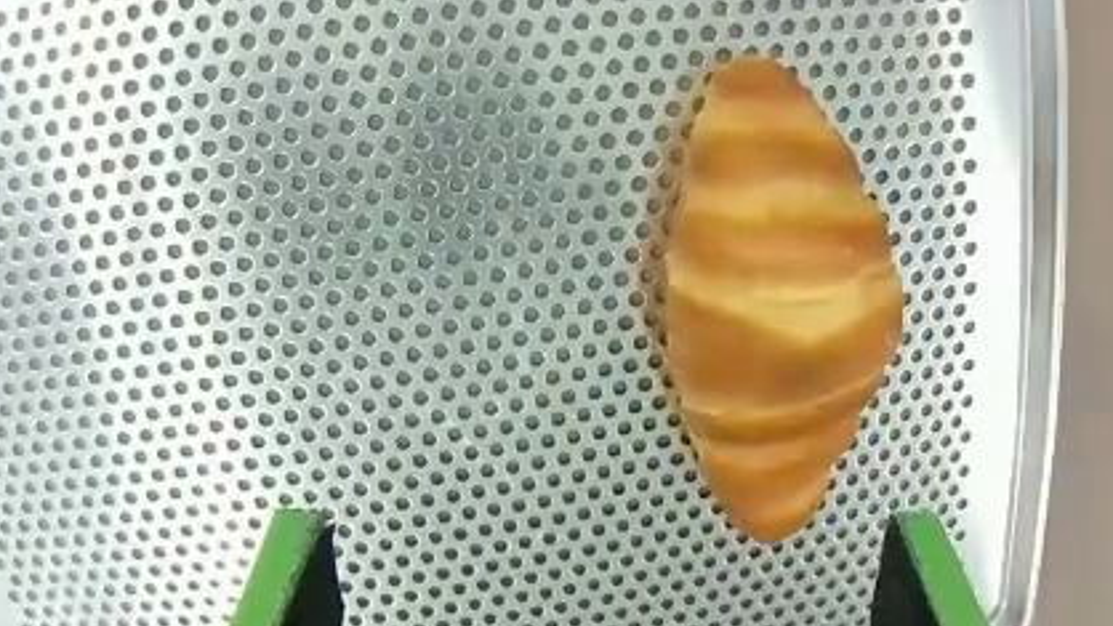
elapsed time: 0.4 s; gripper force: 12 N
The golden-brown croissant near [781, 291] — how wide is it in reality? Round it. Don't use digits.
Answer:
seven centimetres
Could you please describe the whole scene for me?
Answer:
A single golden-brown croissant lies on a perforated silver metal tray, toward the right side of the view. Two green and black gripper jaws reach in from the bottom edge. The tray's raised rim runs along the right, with a plain brownish surface beyond it.
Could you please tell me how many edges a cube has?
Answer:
A cube has 12 edges.
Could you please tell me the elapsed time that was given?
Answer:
The elapsed time given is 0.4 s.
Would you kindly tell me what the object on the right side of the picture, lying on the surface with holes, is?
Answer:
A golden-brown croissant.
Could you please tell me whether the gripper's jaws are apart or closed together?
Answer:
The gripper's jaws are apart, with a wide gap between them.
